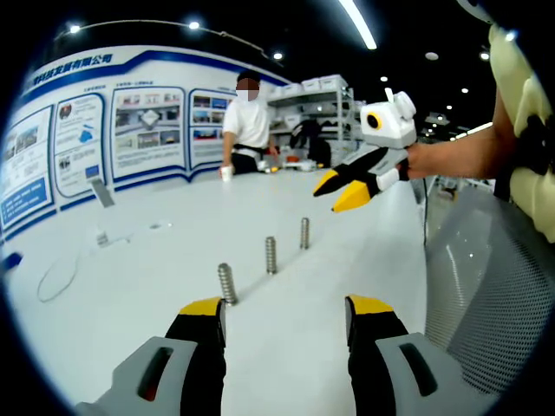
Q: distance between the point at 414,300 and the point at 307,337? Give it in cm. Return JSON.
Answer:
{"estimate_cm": 15.5}
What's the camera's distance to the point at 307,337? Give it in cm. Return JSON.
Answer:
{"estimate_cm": 15.6}
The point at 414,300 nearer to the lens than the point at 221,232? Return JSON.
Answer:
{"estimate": true}
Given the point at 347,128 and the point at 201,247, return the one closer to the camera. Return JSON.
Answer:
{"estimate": "point at 201,247"}
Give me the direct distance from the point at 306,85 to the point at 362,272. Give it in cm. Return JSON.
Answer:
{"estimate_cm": 266.9}
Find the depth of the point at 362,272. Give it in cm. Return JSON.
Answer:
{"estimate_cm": 25.4}
